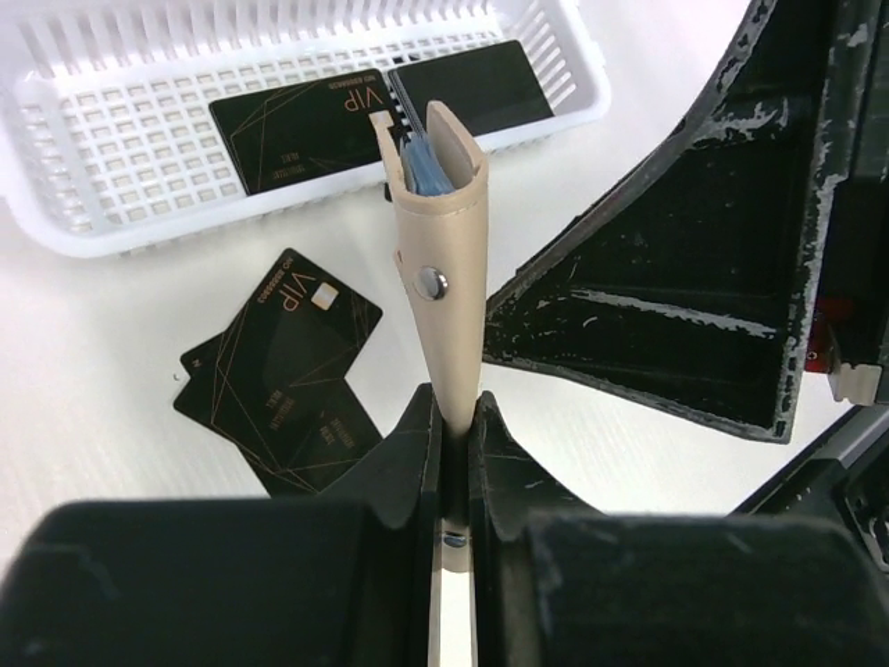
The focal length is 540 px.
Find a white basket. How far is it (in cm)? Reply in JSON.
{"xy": [118, 166], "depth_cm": 22.4}
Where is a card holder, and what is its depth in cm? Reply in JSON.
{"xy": [442, 229], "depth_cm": 9.1}
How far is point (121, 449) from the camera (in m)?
0.21
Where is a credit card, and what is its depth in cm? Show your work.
Pixel: (288, 135)
Edge pixels: (228, 149), (395, 107)
Size in pixels = sqrt((395 - 228)^2 + (149 - 107)^2) = 172 px
Real size ≈ 8.5 cm
Distance from the camera = focal length * real size / size in pixels = 540 * 8.5 / 172 = 26.7 cm
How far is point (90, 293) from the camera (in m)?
0.21
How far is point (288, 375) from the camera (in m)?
0.24
